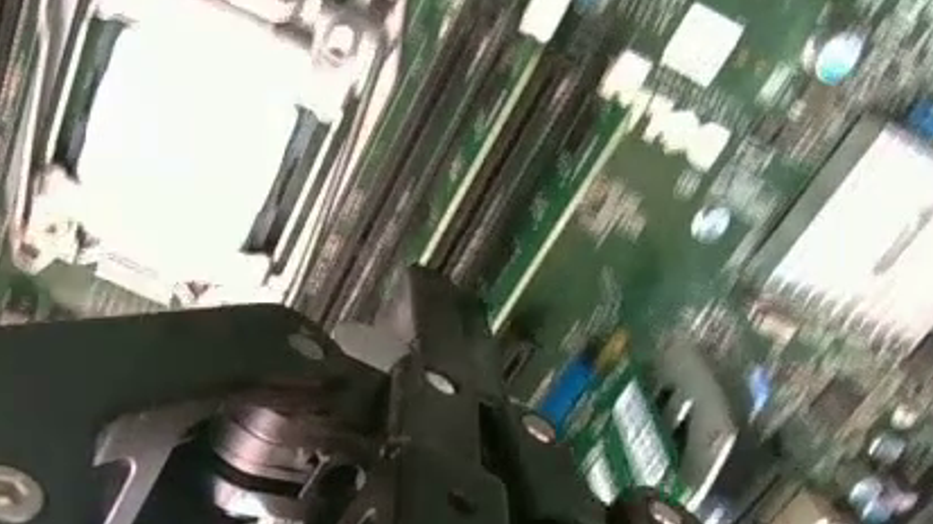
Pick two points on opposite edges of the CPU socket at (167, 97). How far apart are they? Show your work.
Physical size ≈ 7.6 cm
Opposite edges: (42, 37), (347, 184)
Size in the image = √((347 − 42)² + (184 − 37)²) = 339 px
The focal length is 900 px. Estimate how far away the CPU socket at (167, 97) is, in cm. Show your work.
Distance = focal length × physical size / size in the image = 900 × 7.6 / 339 = 20.2 cm
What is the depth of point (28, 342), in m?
0.09
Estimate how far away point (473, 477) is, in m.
0.10
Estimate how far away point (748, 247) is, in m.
0.22
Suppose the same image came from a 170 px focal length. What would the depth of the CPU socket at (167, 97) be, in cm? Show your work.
Distance = focal length × physical size / size in the image = 170 × 7.6 / 339 = 3.8 cm
